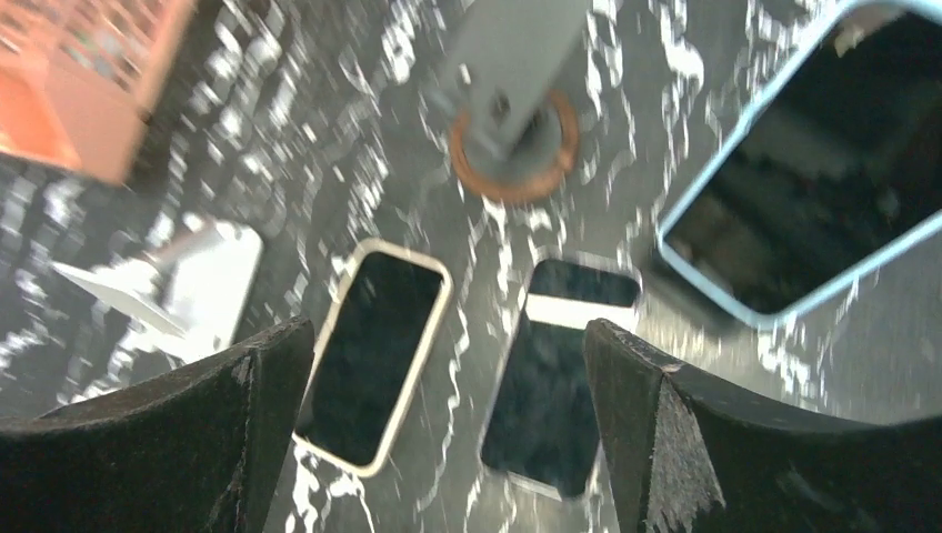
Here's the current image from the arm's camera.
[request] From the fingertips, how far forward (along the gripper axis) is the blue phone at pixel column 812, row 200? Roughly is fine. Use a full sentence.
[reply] Only counting the approach direction, the blue phone at pixel column 812, row 200 is forward of the fingertip plane by 6 cm.
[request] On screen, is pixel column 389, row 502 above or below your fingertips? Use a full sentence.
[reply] In the picture, pixel column 389, row 502 is below the fingertips.
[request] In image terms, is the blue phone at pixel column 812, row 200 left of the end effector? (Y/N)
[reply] N
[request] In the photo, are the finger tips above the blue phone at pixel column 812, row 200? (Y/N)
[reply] N.
